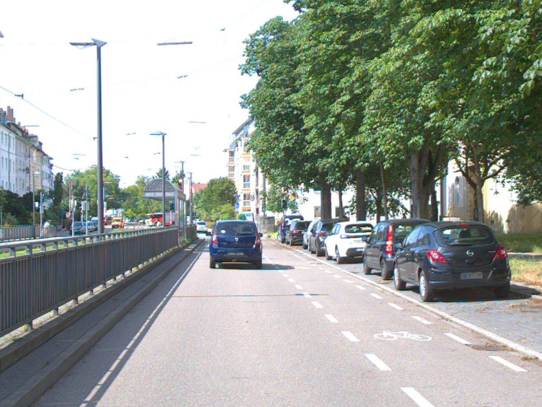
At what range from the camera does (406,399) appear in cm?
711

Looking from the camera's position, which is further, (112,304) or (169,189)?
(169,189)

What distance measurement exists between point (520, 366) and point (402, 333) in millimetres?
2634

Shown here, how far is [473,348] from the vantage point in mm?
10253

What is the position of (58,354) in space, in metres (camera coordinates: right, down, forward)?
(-2.22, 1.51, 8.40)

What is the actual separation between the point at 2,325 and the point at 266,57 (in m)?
38.8

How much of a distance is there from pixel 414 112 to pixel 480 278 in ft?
41.9

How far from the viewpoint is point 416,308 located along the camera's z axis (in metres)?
14.9

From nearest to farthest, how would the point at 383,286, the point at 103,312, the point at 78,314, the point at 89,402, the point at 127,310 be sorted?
the point at 89,402, the point at 78,314, the point at 103,312, the point at 127,310, the point at 383,286

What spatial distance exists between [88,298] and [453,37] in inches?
461

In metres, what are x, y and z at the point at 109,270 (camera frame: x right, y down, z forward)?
(-3.06, 1.21, 15.26)

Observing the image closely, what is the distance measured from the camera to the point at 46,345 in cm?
897

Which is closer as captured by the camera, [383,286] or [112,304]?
[112,304]

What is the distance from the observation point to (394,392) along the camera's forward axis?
7.48 m

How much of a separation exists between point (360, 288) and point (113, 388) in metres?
11.9

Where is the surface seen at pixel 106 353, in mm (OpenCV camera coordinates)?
(-1873, 1634, 9153)

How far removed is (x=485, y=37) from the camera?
16.6 m

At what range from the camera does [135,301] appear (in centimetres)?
1410

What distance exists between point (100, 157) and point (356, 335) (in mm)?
6796

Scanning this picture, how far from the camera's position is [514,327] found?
469 inches

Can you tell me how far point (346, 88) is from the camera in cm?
3242

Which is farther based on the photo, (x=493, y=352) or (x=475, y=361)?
(x=493, y=352)

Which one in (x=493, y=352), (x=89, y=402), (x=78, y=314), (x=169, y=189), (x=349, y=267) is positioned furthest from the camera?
(x=169, y=189)
